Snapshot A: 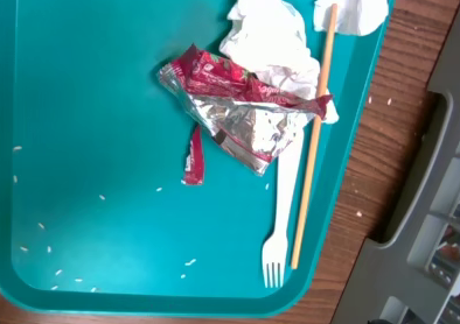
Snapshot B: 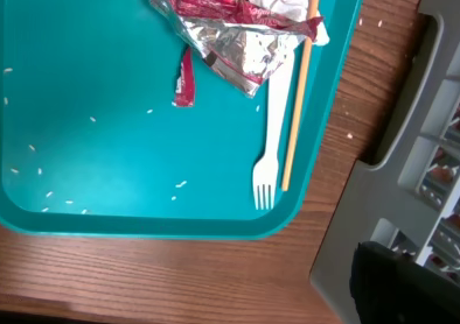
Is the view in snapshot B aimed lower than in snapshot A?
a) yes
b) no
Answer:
a
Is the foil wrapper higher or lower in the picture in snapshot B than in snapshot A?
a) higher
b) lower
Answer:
a
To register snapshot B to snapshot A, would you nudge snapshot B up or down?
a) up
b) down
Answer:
b
